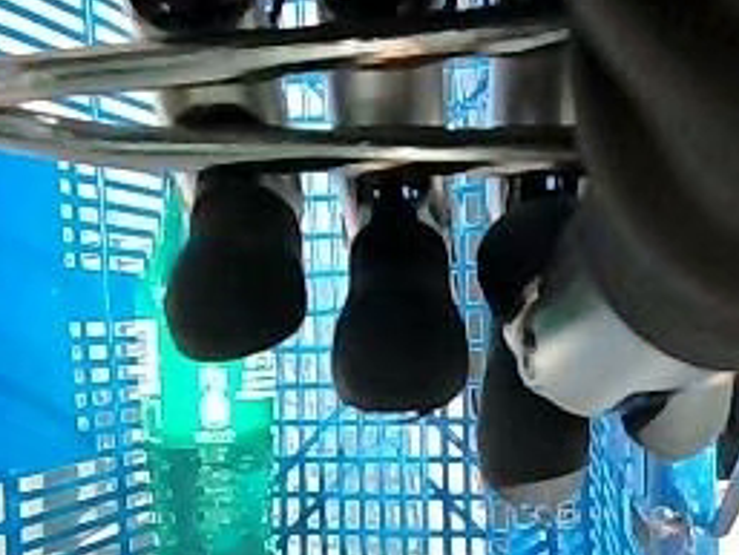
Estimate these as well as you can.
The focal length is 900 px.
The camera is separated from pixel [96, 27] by 15.9 in.
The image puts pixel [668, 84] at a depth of 2.5 in.
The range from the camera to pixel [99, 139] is 4.4 in.
